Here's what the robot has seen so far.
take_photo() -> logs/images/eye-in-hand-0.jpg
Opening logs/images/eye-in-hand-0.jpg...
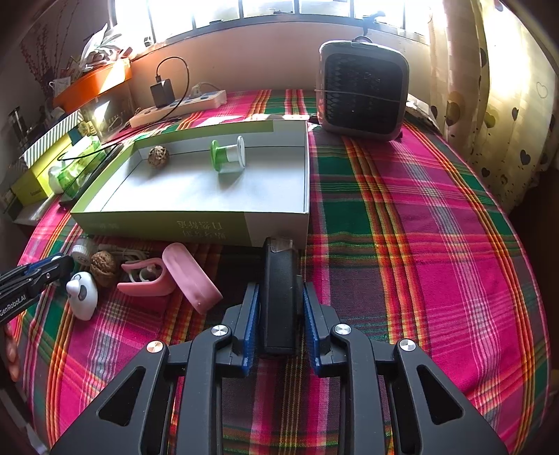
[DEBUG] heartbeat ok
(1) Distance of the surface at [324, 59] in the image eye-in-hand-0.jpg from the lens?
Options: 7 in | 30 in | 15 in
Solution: 7 in
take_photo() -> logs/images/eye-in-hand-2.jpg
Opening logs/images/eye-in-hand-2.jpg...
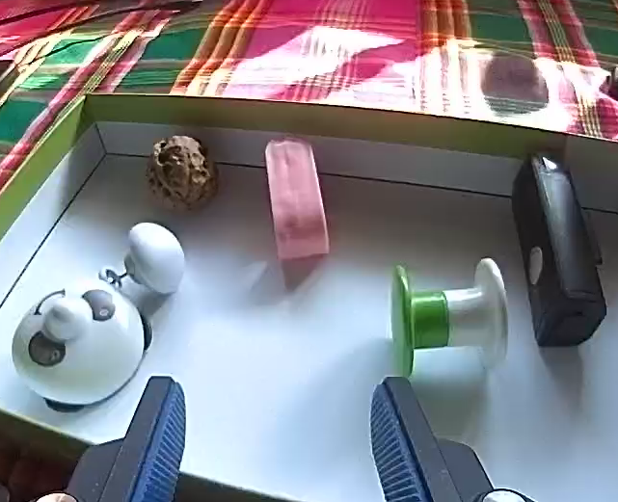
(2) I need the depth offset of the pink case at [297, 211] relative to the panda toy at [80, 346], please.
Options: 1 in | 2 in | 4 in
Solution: 1 in
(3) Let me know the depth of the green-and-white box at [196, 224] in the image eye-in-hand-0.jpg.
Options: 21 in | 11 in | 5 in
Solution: 5 in
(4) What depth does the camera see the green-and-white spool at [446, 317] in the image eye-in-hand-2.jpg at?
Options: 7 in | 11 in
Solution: 7 in
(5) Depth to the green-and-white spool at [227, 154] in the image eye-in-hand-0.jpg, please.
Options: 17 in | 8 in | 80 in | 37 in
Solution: 8 in
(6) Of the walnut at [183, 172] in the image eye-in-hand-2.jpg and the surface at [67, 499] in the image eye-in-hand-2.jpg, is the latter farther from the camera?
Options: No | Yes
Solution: No
